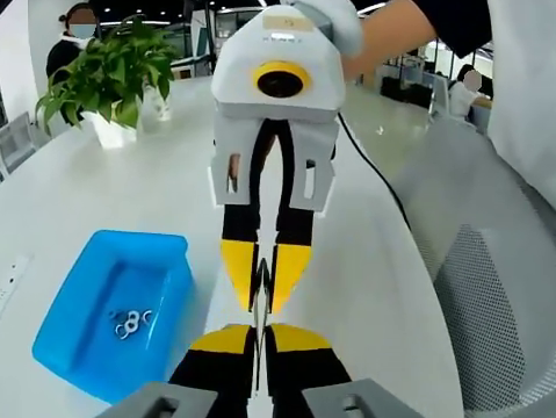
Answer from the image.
Q1. As seen in the photo, which lies farther from the camera: pixel (181, 92) or pixel (135, 38)? Tell me briefly.
A1. That would be pixel (181, 92).

Q2. depth from camera for pixel (319, 129)
Round it. Tell me briefly.
A2. It's roughly 15 cm from the lens.

Q3. How far into the scene is pixel (459, 151), counting from the camera? Round it. Tell me briefly.
A3. Maybe 28 cm.

